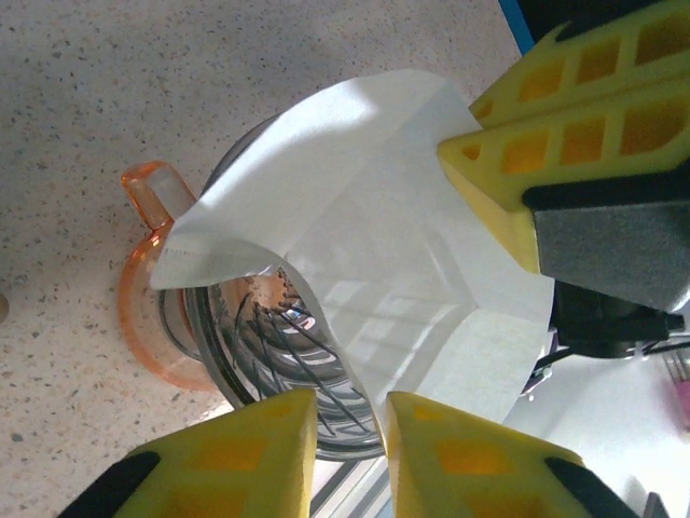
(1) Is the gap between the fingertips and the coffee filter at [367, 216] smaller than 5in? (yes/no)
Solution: yes
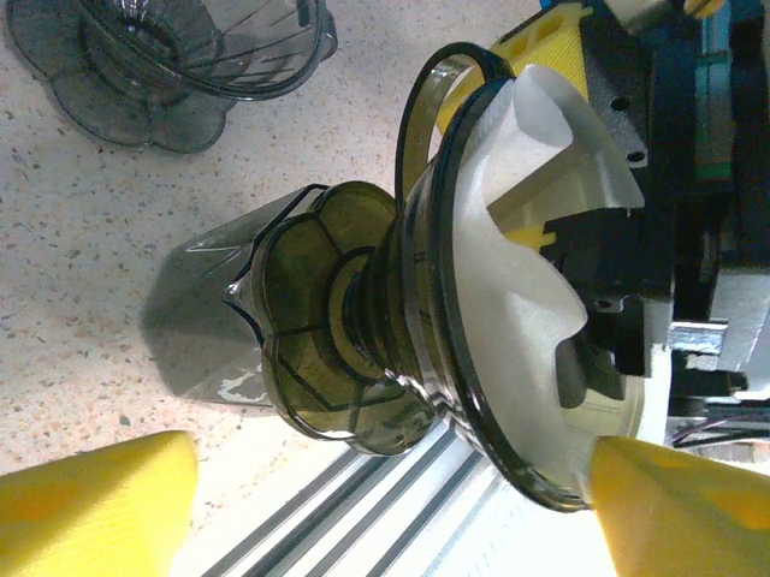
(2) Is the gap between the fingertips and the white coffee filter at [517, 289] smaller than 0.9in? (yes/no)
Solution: no
